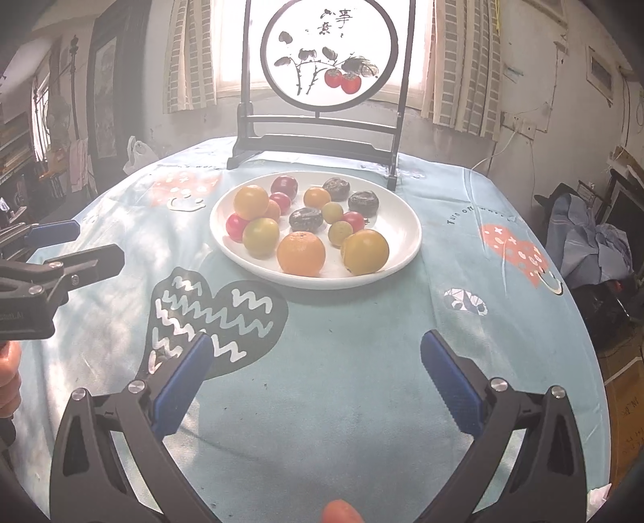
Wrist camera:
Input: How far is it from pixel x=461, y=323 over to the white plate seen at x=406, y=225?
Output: 15.5 cm
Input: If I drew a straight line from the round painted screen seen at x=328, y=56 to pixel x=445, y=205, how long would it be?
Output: 37.1 cm
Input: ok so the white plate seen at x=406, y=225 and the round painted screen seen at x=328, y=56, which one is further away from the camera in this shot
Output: The round painted screen
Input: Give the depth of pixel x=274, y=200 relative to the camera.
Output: 31.6 cm
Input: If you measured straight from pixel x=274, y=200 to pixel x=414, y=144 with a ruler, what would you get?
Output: 93.3 cm
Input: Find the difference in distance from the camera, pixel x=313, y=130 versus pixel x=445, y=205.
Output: 64.9 cm
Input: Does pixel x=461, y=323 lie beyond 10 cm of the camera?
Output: Yep
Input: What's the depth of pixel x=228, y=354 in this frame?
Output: 18.0 cm
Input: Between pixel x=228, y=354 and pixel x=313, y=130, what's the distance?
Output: 109.6 cm
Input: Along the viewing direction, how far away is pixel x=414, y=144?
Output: 97.0 cm
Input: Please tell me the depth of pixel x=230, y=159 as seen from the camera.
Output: 48.5 cm
